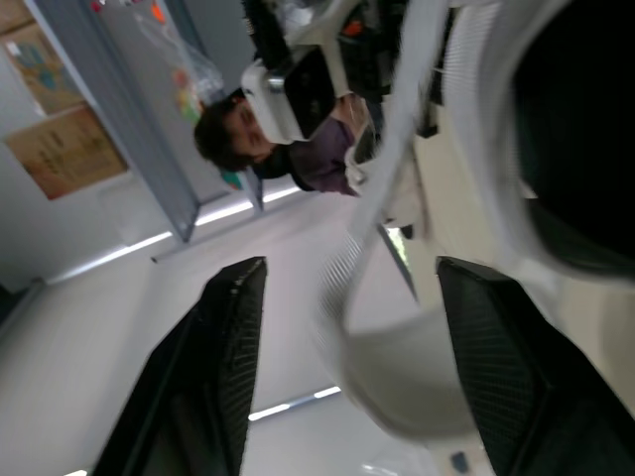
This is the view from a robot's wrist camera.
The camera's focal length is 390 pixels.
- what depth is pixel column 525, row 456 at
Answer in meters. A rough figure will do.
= 0.06
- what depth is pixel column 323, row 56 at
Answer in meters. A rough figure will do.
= 0.22
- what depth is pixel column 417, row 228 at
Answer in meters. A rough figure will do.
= 0.67
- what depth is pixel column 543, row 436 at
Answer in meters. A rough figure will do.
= 0.06
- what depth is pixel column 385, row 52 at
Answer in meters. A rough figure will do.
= 0.22
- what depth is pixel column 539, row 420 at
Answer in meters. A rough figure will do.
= 0.06
